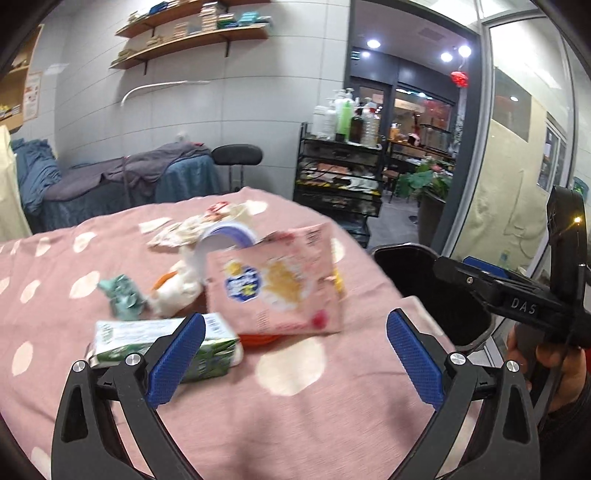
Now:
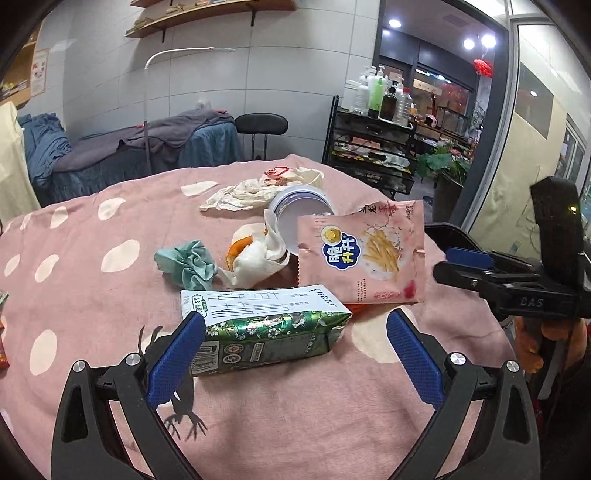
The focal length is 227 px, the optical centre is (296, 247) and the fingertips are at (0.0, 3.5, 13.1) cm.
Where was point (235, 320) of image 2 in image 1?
[131, 345]
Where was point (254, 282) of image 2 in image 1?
[174, 311]
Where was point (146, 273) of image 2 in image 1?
[100, 300]
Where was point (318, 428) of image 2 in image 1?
[194, 440]
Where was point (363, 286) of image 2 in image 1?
[265, 318]
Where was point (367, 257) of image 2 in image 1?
[268, 289]
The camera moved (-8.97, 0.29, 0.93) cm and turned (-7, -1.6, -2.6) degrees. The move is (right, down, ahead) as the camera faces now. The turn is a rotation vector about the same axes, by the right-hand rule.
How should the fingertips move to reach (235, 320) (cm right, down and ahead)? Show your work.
Match in image 1: (131, 345)
Lens distortion: too large to triangulate
Depth by eye ≈ 12.7 cm
Right of the camera ≈ -3.6 cm
Down from the camera ≈ 4.3 cm
Offset = (right, down, depth) − fingertips = (-3.6, 4.3, 12.7) − (0.0, 3.5, 13.1) = (-3.6, 0.8, -0.4) cm
Would the fingertips close on that exact spot? maybe
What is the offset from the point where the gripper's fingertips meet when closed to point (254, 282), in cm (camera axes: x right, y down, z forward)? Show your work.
Match in image 1: (174, 311)
Lens distortion: too large to triangulate
Depth by eye ≈ 21.3 cm
Right of the camera = (x − centre x) × depth / focal length = (254 − 296) × 21.3 / 227 = -3.9 cm
Down from the camera = (y − centre y) × depth / focal length = (282 − 247) × 21.3 / 227 = 3.3 cm
Offset = (right, down, depth) − fingertips = (-3.9, 3.3, 21.3) − (0.0, 3.5, 13.1) = (-3.9, -0.2, 8.2) cm
Would the fingertips close on that exact spot? no
